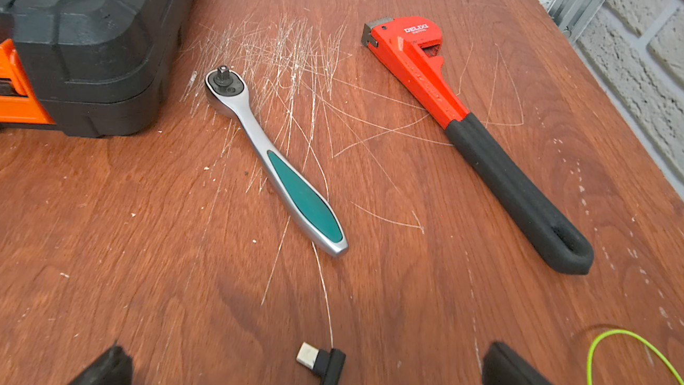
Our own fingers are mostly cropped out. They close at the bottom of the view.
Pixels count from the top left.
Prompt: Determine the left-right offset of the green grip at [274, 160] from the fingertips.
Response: Around 2.2 centimetres to the left.

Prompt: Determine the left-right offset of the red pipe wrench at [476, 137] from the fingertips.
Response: Around 11.1 centimetres to the right.

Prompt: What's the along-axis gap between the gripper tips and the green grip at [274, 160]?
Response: 12.5 centimetres in the pointing direction.

